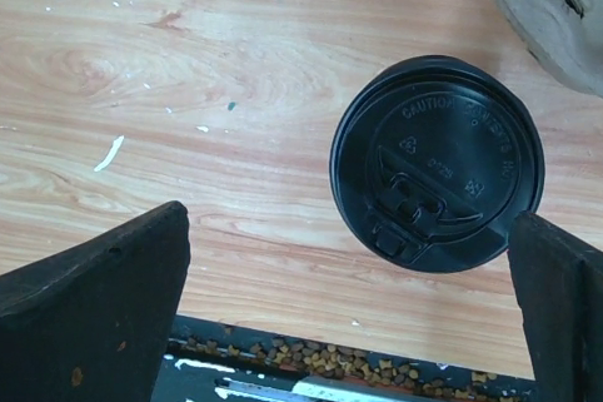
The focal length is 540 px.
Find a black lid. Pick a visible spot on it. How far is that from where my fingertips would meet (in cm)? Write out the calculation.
Where the fingertips would meet: pixel (347, 215), depth ≈ 14.9 cm
Black lid: pixel (438, 152), depth ≈ 21.1 cm
Forward = object depth − fingertip depth = 21.1 − 14.9 = 6.2 cm
Right of the fingertips ≈ 3.3 cm
Down from the fingertips ≈ -1.7 cm
Distance = √(forward² + right² + down²) = √(6.2² + 3.3² + (-1.7)²) = 7.2 cm
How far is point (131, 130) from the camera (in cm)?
35.8
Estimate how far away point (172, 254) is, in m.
0.134
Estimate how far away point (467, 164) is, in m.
0.210
